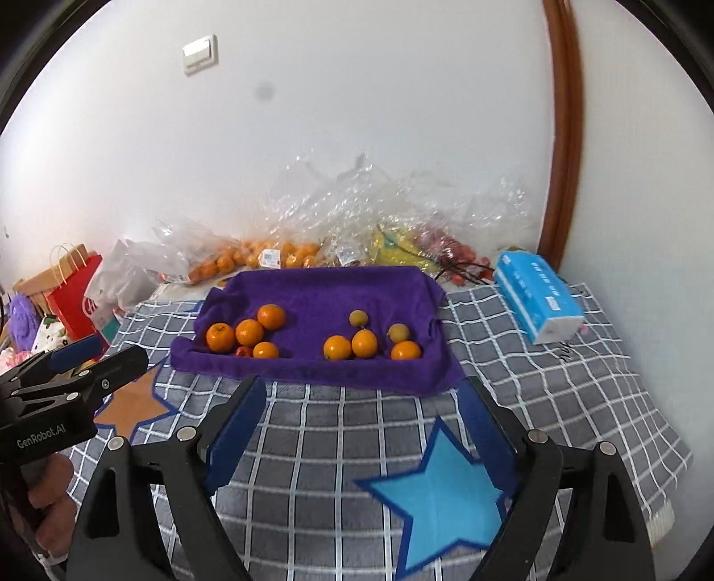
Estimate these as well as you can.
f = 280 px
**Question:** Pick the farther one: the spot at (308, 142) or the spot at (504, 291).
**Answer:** the spot at (308, 142)

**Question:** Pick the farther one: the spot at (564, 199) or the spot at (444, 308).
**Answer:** the spot at (564, 199)

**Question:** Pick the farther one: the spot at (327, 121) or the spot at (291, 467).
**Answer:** the spot at (327, 121)

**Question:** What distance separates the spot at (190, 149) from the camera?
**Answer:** 46.2 centimeters

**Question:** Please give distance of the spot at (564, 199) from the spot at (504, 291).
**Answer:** 33.9 centimeters

